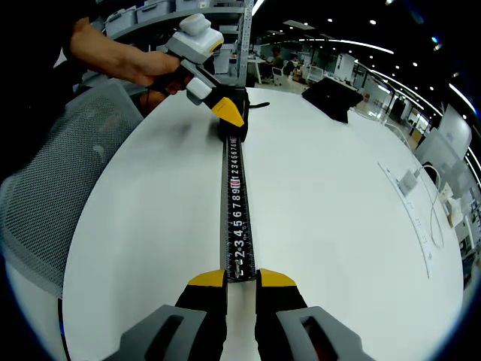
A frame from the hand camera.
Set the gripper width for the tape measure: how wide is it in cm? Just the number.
2.5
